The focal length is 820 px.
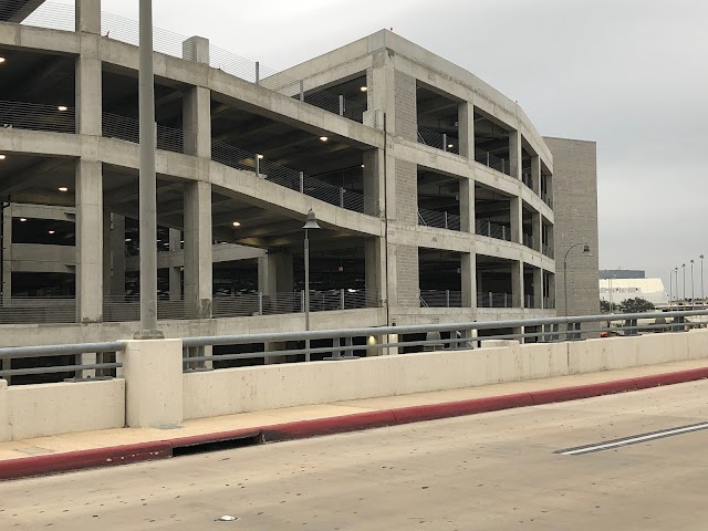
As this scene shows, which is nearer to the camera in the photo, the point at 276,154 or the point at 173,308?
the point at 173,308

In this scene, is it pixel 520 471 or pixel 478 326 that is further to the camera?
pixel 478 326

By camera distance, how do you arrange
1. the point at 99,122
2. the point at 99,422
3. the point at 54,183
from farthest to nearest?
the point at 54,183
the point at 99,122
the point at 99,422

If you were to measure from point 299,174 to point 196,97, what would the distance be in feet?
25.3

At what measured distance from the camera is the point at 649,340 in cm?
2242

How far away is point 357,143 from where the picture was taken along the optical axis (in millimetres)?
43469

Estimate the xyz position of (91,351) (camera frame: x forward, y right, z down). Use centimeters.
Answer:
(1156, -369, 120)

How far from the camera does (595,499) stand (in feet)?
24.8

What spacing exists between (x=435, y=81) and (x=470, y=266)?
11317 millimetres

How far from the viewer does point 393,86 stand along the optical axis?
44.6 m

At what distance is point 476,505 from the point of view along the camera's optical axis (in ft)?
24.6

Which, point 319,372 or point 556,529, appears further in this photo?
point 319,372

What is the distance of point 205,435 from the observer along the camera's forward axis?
1125 centimetres

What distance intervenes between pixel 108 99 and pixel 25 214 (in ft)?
74.2

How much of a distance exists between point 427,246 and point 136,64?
19.9 m

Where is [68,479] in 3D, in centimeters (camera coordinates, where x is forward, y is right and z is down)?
(935, -325, 243)

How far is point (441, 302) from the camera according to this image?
162 ft

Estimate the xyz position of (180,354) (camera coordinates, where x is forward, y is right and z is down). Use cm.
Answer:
(1229, -259, 133)

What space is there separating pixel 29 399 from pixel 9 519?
4000 mm

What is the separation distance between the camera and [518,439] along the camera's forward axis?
11344mm

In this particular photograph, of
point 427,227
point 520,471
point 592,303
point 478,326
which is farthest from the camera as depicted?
point 592,303

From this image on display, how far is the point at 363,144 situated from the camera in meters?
43.6

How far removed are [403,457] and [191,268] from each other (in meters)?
27.0
